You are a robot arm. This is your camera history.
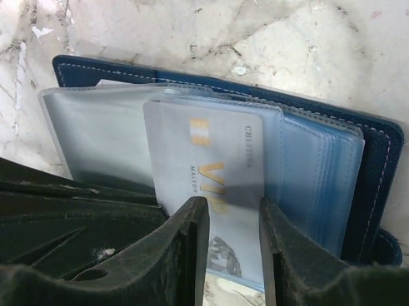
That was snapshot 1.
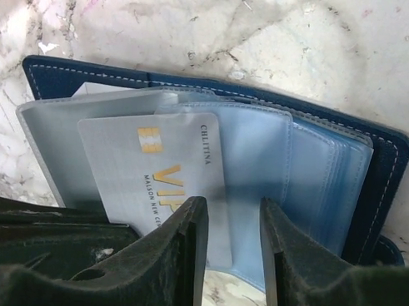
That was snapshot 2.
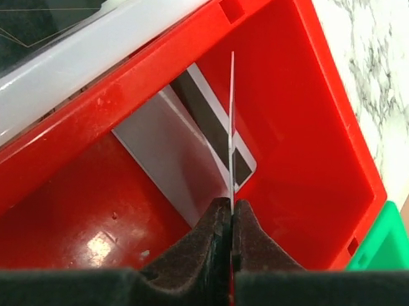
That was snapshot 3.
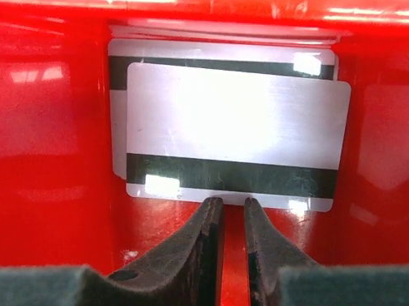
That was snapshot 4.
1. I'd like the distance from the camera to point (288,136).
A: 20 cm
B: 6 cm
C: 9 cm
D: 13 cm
D
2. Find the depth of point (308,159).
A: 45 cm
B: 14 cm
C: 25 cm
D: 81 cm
B
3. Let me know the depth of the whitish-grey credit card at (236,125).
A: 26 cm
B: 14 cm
B
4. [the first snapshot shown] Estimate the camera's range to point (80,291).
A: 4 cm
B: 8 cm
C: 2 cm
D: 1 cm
A
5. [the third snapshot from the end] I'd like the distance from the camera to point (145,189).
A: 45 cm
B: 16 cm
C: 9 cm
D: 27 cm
B
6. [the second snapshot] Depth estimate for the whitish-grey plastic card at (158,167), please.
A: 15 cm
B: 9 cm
A
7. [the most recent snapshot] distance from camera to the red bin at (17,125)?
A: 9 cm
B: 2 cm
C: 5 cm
A
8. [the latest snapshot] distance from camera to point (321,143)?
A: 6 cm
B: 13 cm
B
